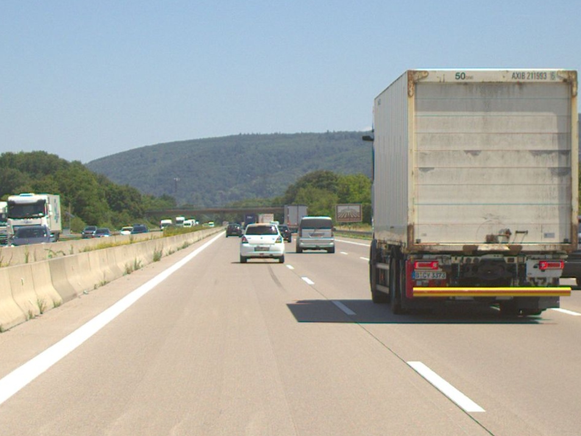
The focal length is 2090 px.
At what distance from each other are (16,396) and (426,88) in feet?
47.1

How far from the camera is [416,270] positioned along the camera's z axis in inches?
1324

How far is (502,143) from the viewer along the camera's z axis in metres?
30.2

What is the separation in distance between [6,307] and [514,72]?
26.2 feet

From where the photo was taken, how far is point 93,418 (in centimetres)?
1613

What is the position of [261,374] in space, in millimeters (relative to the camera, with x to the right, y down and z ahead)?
(-284, 1548, 20782)

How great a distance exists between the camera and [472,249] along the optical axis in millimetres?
30147

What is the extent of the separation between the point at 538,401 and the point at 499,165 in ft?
41.1

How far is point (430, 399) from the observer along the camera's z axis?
18.0m

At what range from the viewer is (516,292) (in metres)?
30.3

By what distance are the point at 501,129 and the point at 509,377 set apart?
1001cm

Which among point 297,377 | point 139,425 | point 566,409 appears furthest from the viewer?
point 297,377

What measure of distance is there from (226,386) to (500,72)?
1198 centimetres

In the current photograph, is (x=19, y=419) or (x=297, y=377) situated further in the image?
(x=297, y=377)

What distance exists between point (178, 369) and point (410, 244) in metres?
14.7

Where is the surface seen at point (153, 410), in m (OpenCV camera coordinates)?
(-1.11, 1.55, 16.91)

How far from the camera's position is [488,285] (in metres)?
32.3

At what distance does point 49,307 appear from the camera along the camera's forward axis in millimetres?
33072

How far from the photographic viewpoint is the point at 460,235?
30.2 metres

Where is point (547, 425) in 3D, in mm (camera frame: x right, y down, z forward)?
(1939, 1553, 15766)

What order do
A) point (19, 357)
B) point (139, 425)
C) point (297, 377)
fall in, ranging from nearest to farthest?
point (139, 425) → point (297, 377) → point (19, 357)

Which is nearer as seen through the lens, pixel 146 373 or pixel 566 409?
pixel 566 409

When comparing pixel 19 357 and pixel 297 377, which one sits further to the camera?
pixel 19 357
